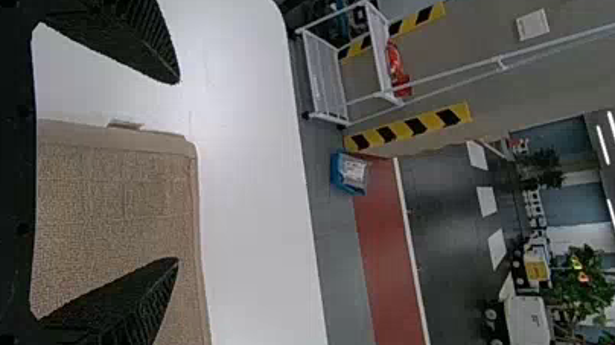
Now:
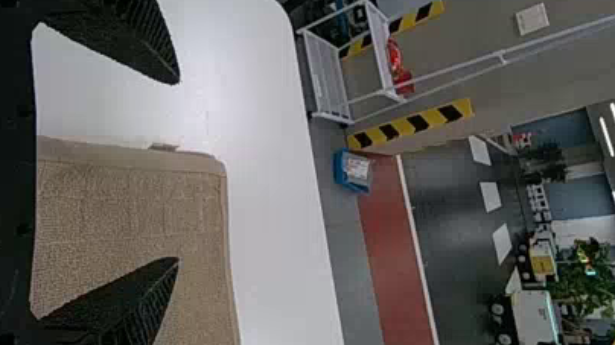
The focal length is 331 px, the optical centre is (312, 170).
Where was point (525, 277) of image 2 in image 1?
[519, 283]
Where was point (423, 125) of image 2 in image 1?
[421, 128]
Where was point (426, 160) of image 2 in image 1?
[424, 163]
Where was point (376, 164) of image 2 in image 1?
[373, 167]
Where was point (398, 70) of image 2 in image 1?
[396, 73]
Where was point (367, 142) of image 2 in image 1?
[364, 144]
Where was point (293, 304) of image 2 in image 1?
[276, 313]
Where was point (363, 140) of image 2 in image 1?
[360, 142]
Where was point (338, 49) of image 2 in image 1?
[338, 49]
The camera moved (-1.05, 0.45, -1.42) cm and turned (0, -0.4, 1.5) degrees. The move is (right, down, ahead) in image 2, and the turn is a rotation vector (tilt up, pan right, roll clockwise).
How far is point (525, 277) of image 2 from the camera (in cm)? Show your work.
In image 1: (519, 283)
Lens distortion: small
Without the rotation = (519, 283) rotated by (0, 0.4, -1.5) degrees = (525, 278)
Parallax in y = 278 - 277 = 1 px, too small to triangulate
Depth by eye ≈ 709.5 cm
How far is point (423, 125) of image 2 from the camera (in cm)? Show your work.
In image 1: (421, 128)
Lens distortion: small
Without the rotation = (421, 128) rotated by (0, 0.4, -1.5) degrees = (422, 125)
Parallax in x = 422 - 423 = -1 px, too small to triangulate
Depth by eye ≈ 196.2 cm
